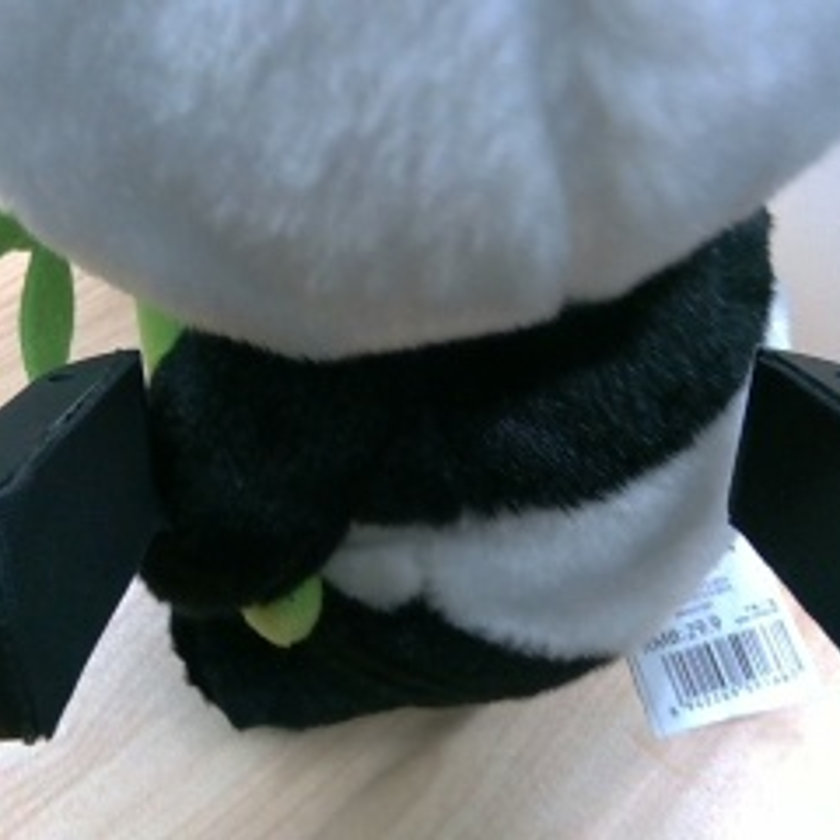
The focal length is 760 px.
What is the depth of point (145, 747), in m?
0.167
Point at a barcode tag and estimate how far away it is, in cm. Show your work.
Location: (726, 663)
Opposite edges: (631, 671), (783, 607)
Span in pixels = sqrt((783 - 631)**2 + (671 - 607)**2) = 165 px
Physical span ~ 3.8 cm
Depth = focal length * physical span / span in pixels = 760 * 3.8 / 165 = 17.5 cm
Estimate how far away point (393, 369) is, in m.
0.098
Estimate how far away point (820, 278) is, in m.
0.181
